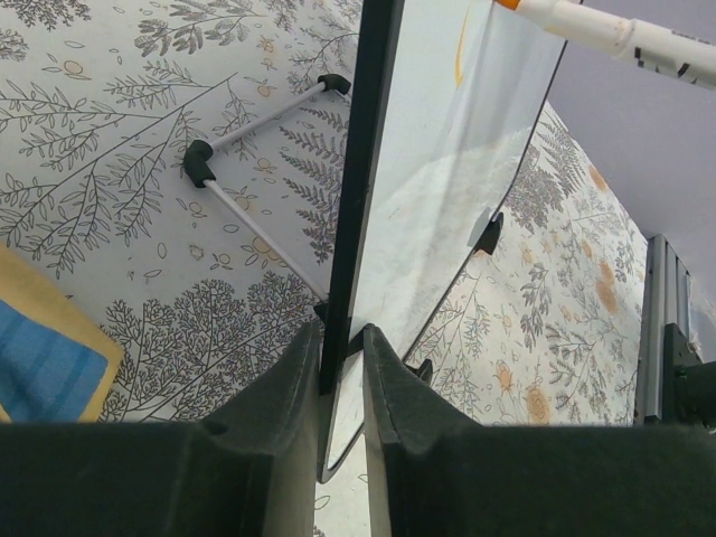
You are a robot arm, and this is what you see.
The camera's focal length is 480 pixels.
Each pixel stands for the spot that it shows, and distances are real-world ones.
> Measure the point at <258, 115> to the point at <182, 194>, straight line. Use a full sentence.
The direct distance between the point at <258, 115> and the point at <182, 194> works out to 8.2 centimeters.
> Of the point at <566, 175> and the point at <590, 28>, which has the smaller depth? Use a full sentence.
Comparing the point at <566, 175> with the point at <590, 28>, the nearer to the camera is the point at <590, 28>.
> The point at <182, 194> nearer to the lens than the point at <258, 115>?
yes
> Depth-wise, which is further back, the point at <163, 95> or the point at <661, 385>? Use a full sentence.
Of the pair the point at <163, 95> and the point at <661, 385>, the one farther out is the point at <661, 385>.
> Distance from the point at <163, 95> to the point at <631, 329>? Use a full sentence.
The segment joining the point at <631, 329> and the point at <163, 95> has a length of 50.2 centimeters.
> What's the distance from my viewpoint to the point at <631, 329>? Use a full sentence.
The camera is separated from the point at <631, 329> by 51.6 centimeters.
